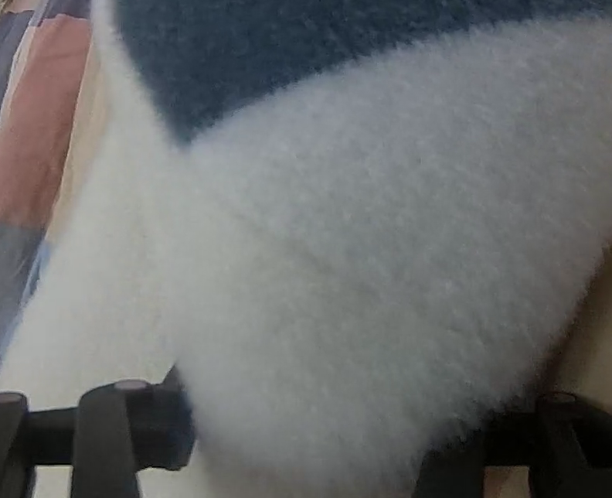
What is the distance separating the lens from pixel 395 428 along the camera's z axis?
8.2 cm

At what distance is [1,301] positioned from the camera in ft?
2.021

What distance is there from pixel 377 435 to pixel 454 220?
34 mm

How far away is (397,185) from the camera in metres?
0.076

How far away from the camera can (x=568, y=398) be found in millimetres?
89

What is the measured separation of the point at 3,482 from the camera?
0.065 meters

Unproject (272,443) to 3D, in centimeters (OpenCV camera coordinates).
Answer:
(-0.5, 3.1, 8.7)

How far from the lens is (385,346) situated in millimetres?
80

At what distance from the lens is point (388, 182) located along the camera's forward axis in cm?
7.6

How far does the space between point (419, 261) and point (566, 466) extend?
3.5 centimetres

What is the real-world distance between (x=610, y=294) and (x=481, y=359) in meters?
0.037

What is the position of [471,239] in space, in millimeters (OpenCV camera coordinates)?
(23, -1, 78)

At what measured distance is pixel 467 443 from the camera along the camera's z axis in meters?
0.080

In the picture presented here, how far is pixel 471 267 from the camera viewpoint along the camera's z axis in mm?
78

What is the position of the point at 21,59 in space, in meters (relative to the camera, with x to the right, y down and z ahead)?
(-0.346, -0.229, 0.610)

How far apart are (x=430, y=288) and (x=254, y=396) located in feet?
0.103
